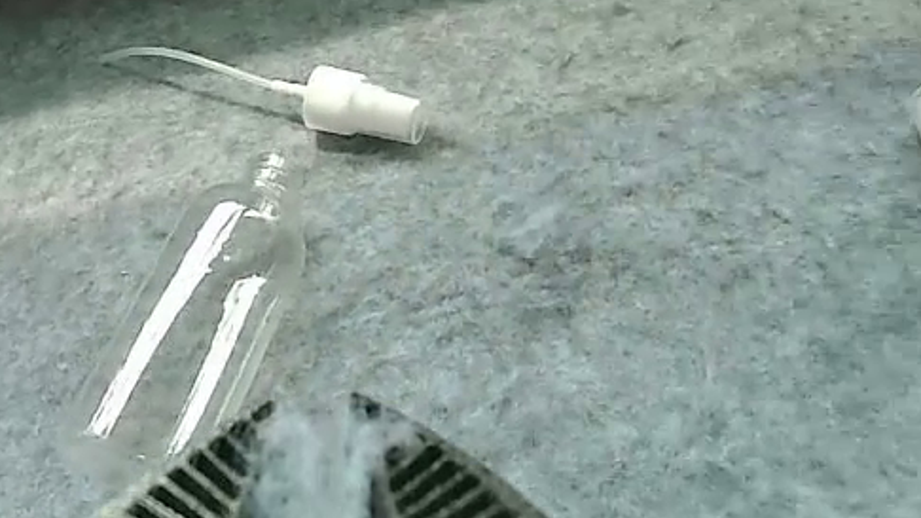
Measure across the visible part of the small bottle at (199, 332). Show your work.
True size ≈ 12.6 cm
Opposite edges: (110, 486), (296, 169)
Apparent size = √((296 − 110)² + (486 − 169)²) = 368 px
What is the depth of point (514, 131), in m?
0.303
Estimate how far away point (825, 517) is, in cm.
21.5
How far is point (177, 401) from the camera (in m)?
0.249
